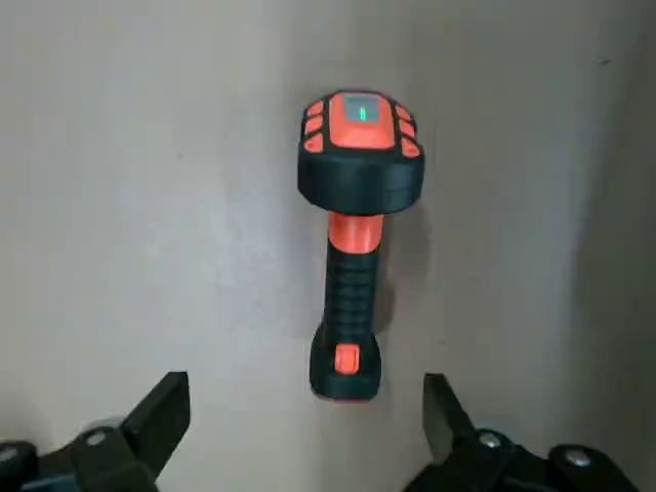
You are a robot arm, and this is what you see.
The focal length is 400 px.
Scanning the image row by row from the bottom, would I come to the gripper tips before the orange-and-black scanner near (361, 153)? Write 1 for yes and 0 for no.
1
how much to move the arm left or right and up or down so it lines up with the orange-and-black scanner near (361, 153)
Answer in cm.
right: 2.4 centimetres, up: 9.6 centimetres
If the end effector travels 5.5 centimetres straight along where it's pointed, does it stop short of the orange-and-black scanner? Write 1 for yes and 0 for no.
1
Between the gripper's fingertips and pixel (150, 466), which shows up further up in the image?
the gripper's fingertips
